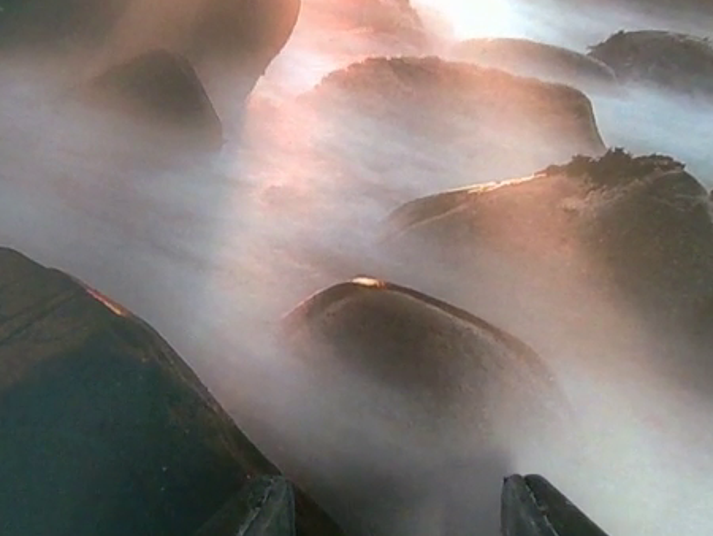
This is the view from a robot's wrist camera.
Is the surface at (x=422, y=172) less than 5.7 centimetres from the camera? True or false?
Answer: false
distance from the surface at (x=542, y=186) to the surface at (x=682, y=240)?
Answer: 2.3 centimetres
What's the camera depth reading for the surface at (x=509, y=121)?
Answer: 10.2 centimetres
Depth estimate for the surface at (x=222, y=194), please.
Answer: 10.8 centimetres
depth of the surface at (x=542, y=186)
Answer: 10.0 centimetres
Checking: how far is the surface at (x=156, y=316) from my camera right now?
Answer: 10.8 centimetres
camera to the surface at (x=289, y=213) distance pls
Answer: 10.6 centimetres
